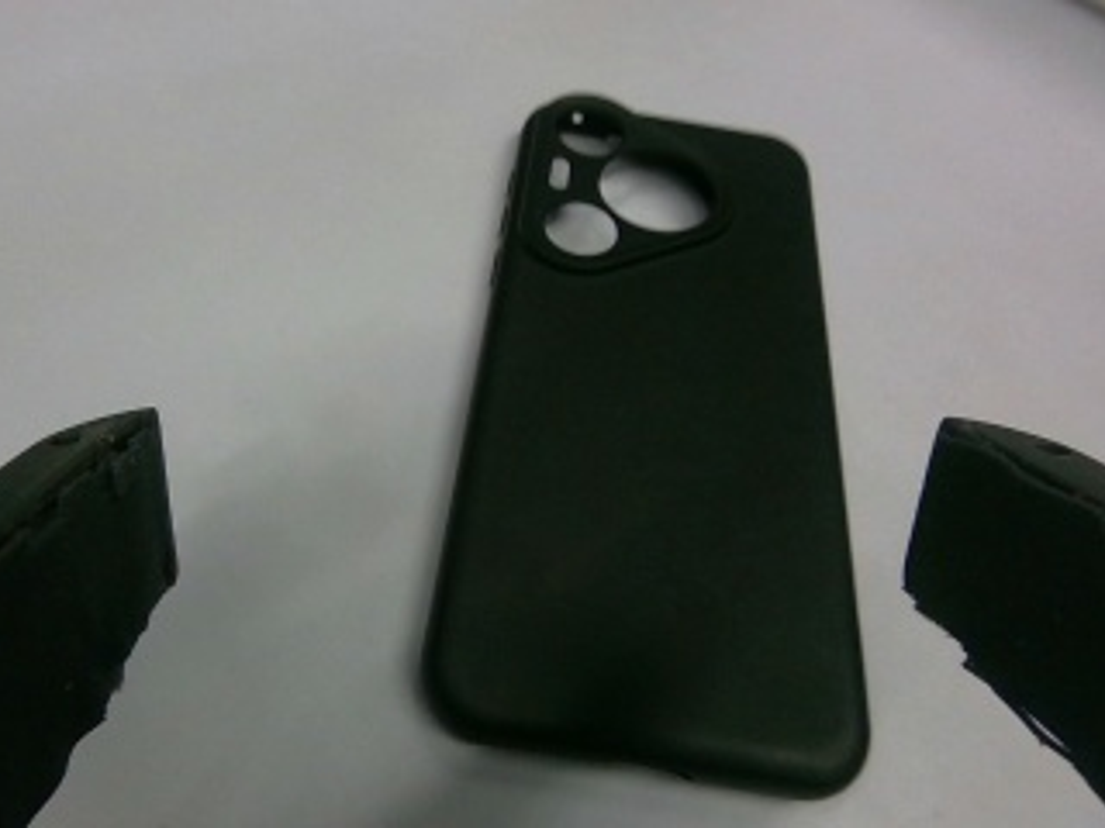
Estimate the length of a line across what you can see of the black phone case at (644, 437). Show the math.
Actual size ≈ 7.5 cm
Edges: (472, 408), (840, 471)
Apparent size = √((840 - 472)² + (471 - 408)²) = 373 px
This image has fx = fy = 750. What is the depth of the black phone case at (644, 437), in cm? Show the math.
Distance from the camera = focal length × actual size / apparent size = 750 × 7.5 / 373 = 15.1 cm
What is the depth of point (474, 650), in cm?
12.8
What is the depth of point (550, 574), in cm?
13.6
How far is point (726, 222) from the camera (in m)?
0.184
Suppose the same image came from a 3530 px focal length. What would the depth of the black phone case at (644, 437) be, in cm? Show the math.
Distance from the camera = focal length × actual size / apparent size = 3530 × 7.5 / 373 = 71.0 cm
